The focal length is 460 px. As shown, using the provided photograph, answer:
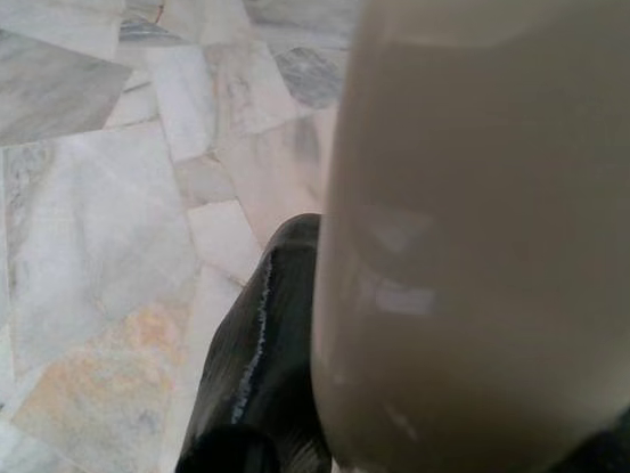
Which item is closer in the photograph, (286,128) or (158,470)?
(158,470)

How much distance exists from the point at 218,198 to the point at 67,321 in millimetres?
343

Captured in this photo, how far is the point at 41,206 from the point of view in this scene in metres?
0.84

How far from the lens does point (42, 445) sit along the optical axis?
663mm

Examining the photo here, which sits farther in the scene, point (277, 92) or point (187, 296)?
point (277, 92)

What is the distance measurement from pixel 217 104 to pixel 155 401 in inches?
25.30

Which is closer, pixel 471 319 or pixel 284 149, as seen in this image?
pixel 471 319

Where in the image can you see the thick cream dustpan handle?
(497, 212)

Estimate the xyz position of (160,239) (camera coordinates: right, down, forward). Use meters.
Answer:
(-0.288, 0.006, 0.852)

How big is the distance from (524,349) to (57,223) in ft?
2.98

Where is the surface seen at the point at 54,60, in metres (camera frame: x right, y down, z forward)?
(-0.593, -0.398, 1.017)

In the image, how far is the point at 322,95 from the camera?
1116 millimetres

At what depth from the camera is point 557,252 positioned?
0.395 feet

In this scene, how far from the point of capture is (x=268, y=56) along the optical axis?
115.0 cm

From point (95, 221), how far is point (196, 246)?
0.19 metres

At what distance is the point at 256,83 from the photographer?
3.589 feet

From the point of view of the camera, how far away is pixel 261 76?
3.641 ft

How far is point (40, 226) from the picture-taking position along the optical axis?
2.710ft
